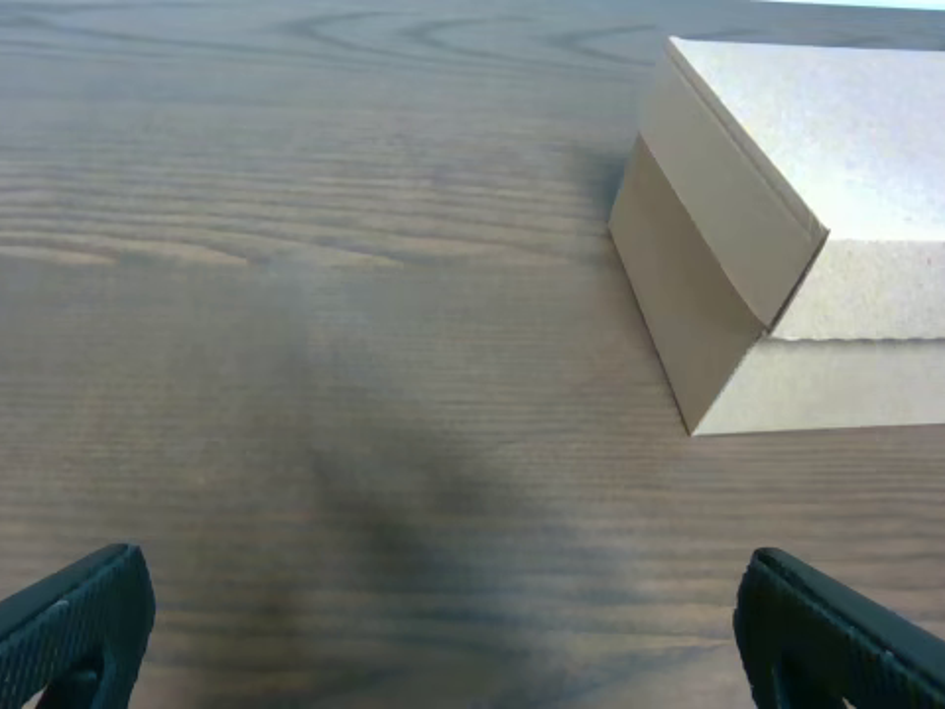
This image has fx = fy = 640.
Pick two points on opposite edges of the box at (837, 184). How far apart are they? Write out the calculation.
Actual span ≈ 15.7 cm
Edge pixels: (837, 50), (837, 426)
Apparent span = 426 - 50 = 376 px
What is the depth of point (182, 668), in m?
0.192
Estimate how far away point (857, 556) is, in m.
0.232
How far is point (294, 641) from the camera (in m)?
0.200
